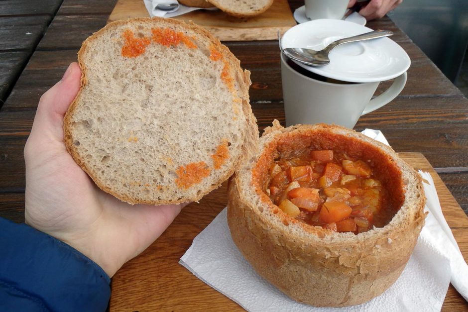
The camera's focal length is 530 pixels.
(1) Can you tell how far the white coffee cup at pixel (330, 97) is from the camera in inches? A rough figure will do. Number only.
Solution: 21
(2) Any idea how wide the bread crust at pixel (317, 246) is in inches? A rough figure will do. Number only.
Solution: 6
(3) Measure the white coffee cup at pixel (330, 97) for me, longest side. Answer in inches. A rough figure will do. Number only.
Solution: 5
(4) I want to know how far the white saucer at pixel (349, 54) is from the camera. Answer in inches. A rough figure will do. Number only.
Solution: 21
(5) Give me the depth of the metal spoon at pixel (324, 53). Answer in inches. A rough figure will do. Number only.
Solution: 21
